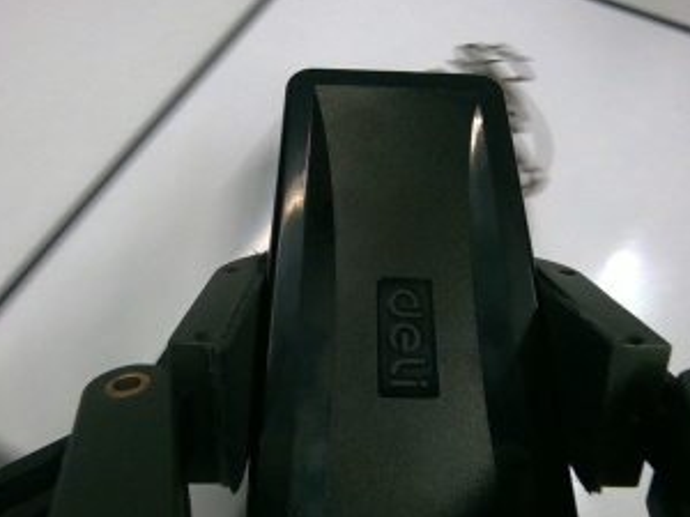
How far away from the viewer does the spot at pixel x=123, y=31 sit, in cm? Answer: Measured from the camera, the spot at pixel x=123, y=31 is 16.6 centimetres away.
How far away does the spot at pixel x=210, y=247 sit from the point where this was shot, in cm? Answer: The camera sees the spot at pixel x=210, y=247 at a depth of 12.7 centimetres.
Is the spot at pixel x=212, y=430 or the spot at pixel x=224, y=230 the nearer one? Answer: Between the spot at pixel x=212, y=430 and the spot at pixel x=224, y=230, the one more in the foreground is the spot at pixel x=212, y=430.
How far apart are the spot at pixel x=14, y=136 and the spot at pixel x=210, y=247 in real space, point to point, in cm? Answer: The spot at pixel x=14, y=136 and the spot at pixel x=210, y=247 are 7.2 centimetres apart.
